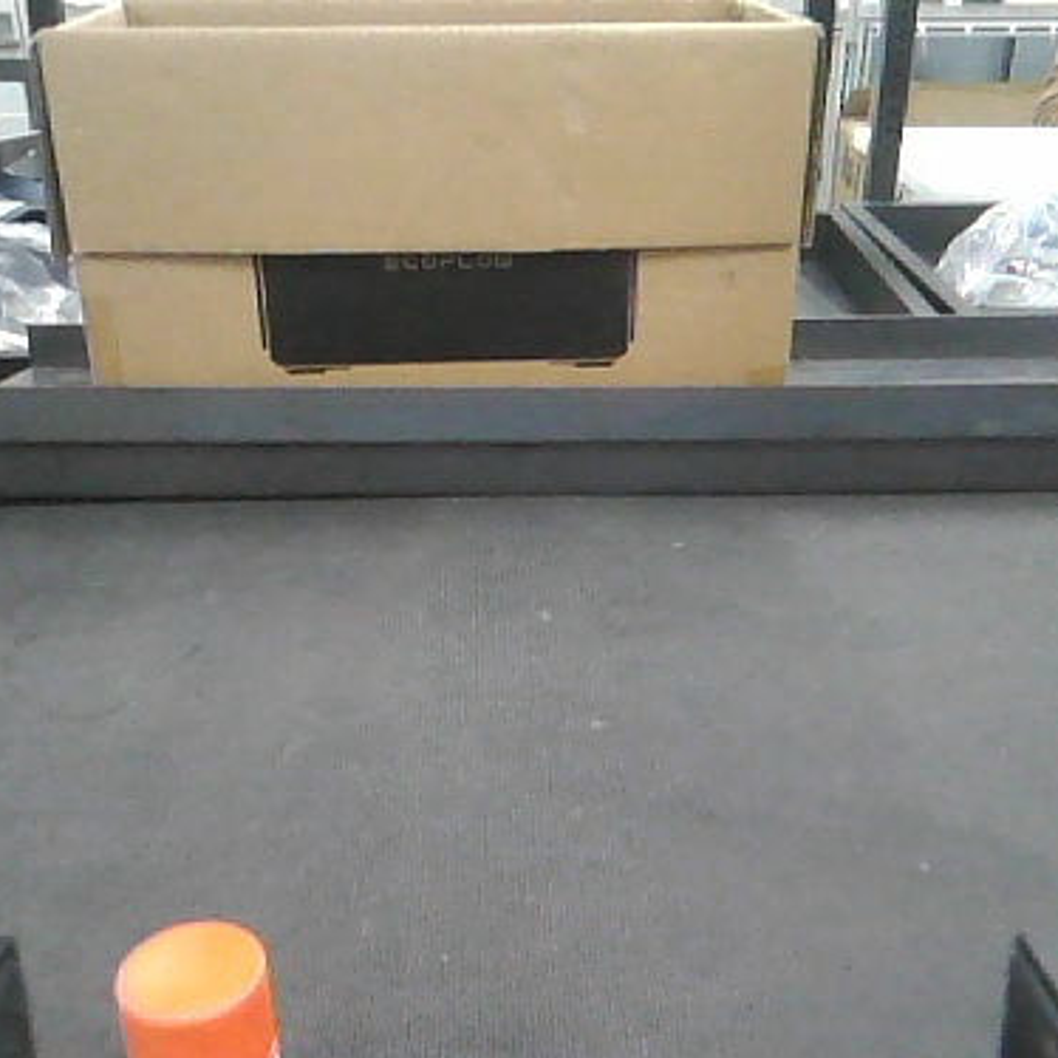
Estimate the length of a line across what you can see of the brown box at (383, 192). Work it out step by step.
True size ≈ 45.3 cm
Opposite edges: (63, 192), (801, 192)
Size in pixels = 801 - 63 = 738 px
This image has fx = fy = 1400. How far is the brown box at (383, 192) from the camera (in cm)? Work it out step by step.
Distance from the camera = focal length · true size / size in pixels = 1400 · 45.3 / 738 = 85.9 cm
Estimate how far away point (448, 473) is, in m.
0.929
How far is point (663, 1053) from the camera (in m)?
0.503
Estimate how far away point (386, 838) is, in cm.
61.4
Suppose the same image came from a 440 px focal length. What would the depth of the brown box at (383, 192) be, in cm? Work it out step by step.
Distance from the camera = focal length · true size / size in pixels = 440 · 45.3 / 738 = 27.0 cm
